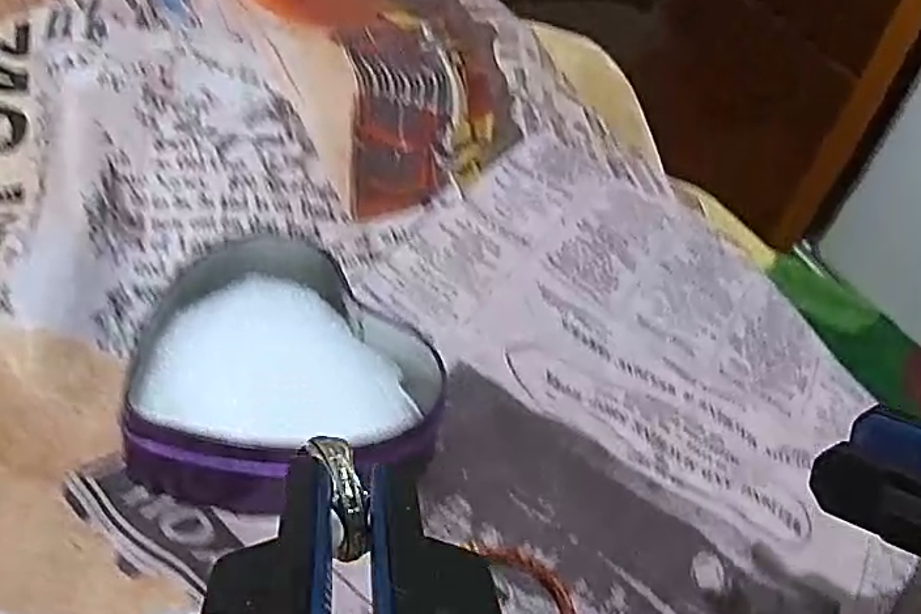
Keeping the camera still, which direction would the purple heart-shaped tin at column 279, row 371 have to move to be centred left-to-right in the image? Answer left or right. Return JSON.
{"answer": "right"}
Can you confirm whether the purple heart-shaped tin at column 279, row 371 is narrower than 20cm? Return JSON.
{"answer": true}
